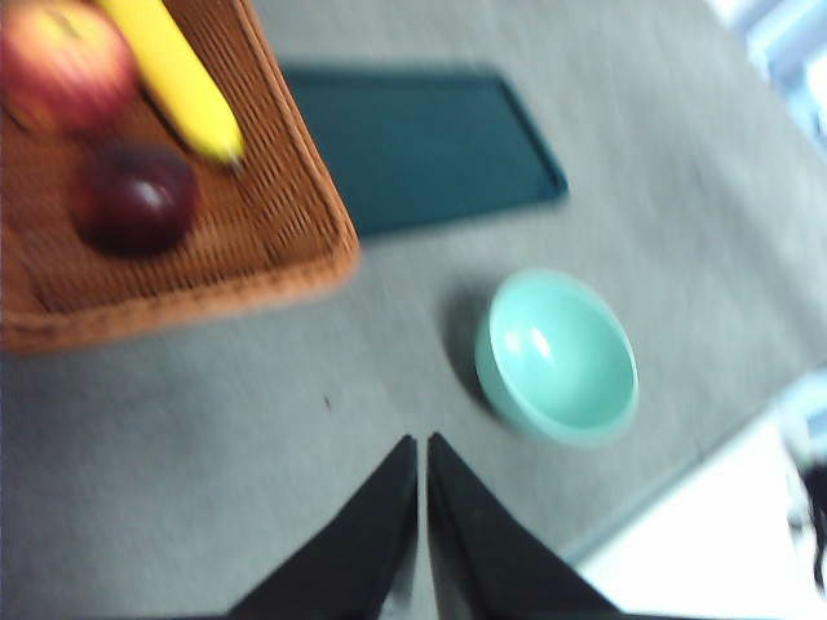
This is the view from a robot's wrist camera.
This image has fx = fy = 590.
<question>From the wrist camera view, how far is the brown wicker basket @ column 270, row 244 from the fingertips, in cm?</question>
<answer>around 28.3 cm</answer>
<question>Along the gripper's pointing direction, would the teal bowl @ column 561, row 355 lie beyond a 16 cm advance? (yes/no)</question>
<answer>yes</answer>
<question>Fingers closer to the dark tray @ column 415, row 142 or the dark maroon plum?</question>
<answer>the dark maroon plum</answer>
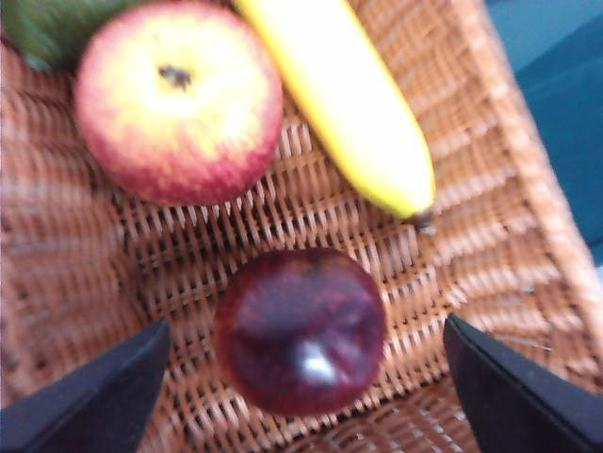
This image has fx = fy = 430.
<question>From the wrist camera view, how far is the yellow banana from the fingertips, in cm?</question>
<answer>around 9.1 cm</answer>
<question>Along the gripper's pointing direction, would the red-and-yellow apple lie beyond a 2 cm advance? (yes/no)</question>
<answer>yes</answer>
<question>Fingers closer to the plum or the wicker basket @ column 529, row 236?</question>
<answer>the plum</answer>
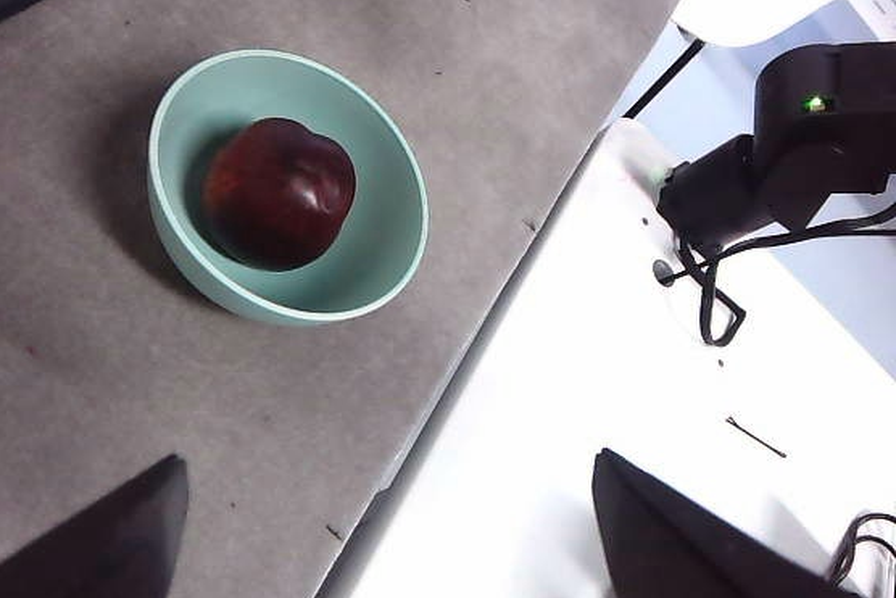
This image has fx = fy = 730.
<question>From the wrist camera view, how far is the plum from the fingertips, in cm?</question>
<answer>around 18.6 cm</answer>
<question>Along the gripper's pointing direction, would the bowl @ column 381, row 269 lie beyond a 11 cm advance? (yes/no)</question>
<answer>yes</answer>
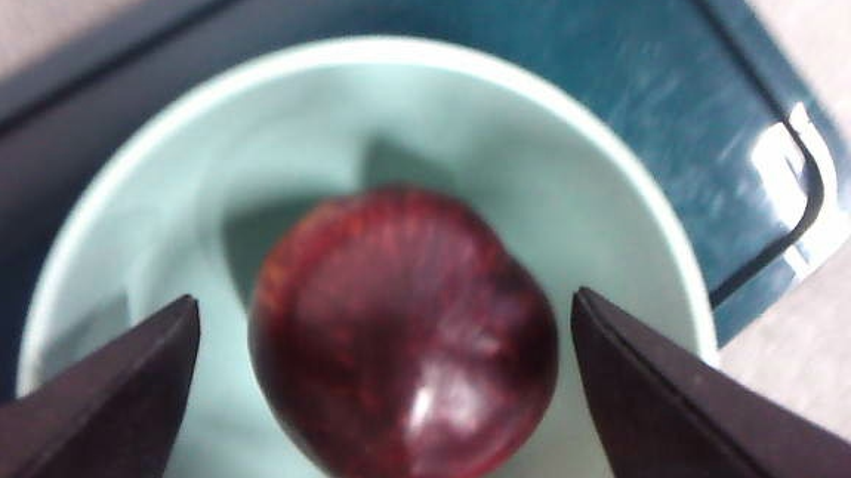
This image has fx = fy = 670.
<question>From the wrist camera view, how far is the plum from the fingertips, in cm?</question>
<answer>around 1.2 cm</answer>
